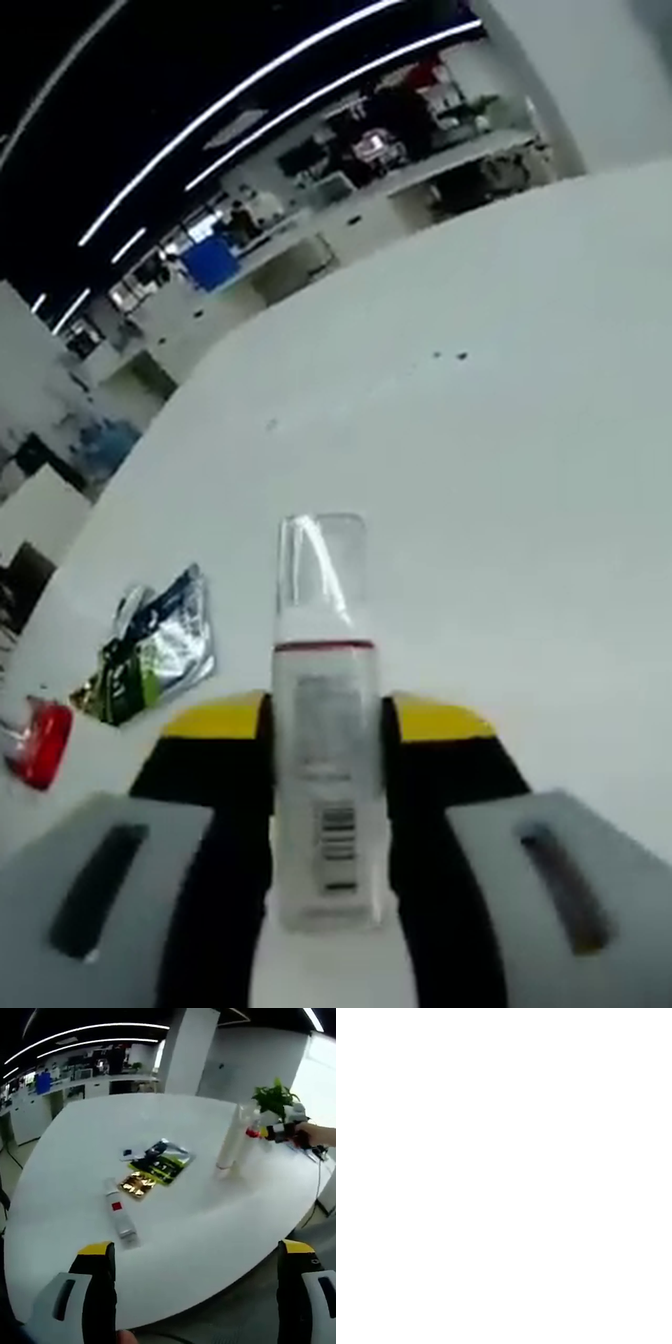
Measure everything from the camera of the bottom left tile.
(1) Does the tall pale tube @ (228, 1145) lie beyond 10 centimetres of the camera?
(a) No
(b) Yes
Solution: (b)
(2) Estimate the depth separation of the potted plant @ (272, 1097) relative to the white table @ (185, 1225).
(a) 47.8 centimetres
(b) 77.3 centimetres
Solution: (a)
(3) Which one is deeper in the image, the spot at (192, 1196) or the red label @ (116, 1206)?
(a) the red label @ (116, 1206)
(b) the spot at (192, 1196)
Solution: (b)
(4) nearer the camera? the spot at (184, 1066) or the spot at (161, 1298)
(a) the spot at (184, 1066)
(b) the spot at (161, 1298)
Solution: (b)
(5) Is the spot at (214, 1279) in front of the spot at (203, 1076), as seen from the camera?
(a) No
(b) Yes
Solution: (b)
(6) Depth-wise, the spot at (287, 1095) or the spot at (225, 1106): which comes first?
(a) the spot at (225, 1106)
(b) the spot at (287, 1095)
Solution: (b)
